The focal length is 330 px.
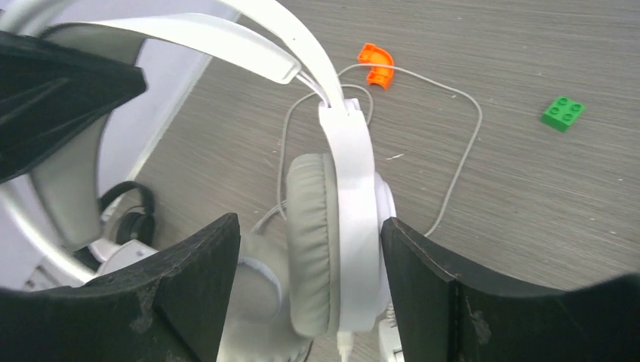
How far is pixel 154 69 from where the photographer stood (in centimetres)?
65.1

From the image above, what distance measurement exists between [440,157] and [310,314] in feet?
1.161

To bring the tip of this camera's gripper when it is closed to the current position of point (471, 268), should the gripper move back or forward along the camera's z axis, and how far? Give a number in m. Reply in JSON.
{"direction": "back", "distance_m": 0.062}

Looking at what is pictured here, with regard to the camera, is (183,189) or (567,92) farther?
(183,189)

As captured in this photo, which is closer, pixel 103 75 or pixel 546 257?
pixel 103 75

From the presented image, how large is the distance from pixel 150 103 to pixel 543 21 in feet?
2.313

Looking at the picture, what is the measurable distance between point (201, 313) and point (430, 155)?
40.4cm

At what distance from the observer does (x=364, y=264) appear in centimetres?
14.3

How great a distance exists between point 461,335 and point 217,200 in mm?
496

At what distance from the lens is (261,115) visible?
563mm

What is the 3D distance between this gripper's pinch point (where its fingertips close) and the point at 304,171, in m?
0.026

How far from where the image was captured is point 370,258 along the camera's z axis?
5.65 inches

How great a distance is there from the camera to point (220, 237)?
121 millimetres

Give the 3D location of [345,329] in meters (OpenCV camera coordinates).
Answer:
(0.014, 0.068, 0.152)

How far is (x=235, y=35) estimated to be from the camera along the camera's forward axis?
129 mm

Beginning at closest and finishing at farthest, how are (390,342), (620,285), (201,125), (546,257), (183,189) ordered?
(620,285) < (390,342) < (546,257) < (183,189) < (201,125)

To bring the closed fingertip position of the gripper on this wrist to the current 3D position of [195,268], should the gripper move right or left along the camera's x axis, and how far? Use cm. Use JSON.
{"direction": "left", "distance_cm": 3.3}

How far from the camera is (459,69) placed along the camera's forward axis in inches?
18.94

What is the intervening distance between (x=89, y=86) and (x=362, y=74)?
0.440 meters

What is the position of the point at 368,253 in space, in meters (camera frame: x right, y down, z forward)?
(0.023, 0.030, 0.143)

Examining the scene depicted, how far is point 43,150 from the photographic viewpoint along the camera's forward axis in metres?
0.148

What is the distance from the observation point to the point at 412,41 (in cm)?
52.3

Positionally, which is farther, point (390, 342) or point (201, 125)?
point (201, 125)

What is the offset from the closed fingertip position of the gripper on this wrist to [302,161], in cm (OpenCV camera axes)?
(-0.4, -2.9, 1.2)

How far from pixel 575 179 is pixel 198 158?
551 mm

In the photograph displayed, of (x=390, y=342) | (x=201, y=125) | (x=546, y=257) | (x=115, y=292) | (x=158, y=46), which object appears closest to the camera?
(x=115, y=292)

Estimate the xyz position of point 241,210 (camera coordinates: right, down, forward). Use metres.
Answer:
(-0.117, 0.039, 0.509)
